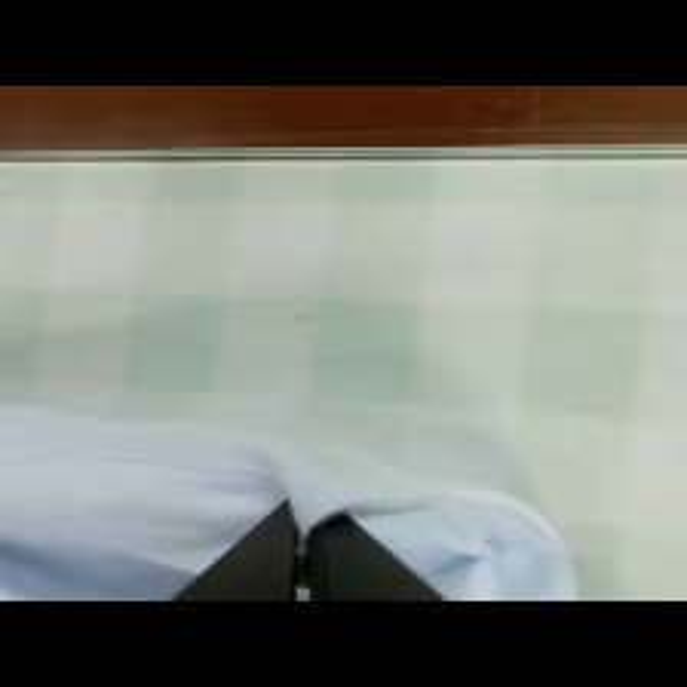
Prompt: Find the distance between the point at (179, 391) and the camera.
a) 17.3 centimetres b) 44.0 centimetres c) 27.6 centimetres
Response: c

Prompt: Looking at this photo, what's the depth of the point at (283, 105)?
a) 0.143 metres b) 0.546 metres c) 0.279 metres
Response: c

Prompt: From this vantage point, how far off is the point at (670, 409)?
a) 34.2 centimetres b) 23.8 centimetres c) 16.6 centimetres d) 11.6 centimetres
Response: b

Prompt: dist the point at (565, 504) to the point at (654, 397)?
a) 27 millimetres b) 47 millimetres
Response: b

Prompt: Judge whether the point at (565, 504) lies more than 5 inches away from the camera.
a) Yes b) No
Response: a

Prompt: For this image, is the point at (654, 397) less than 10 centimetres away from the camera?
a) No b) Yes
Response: a

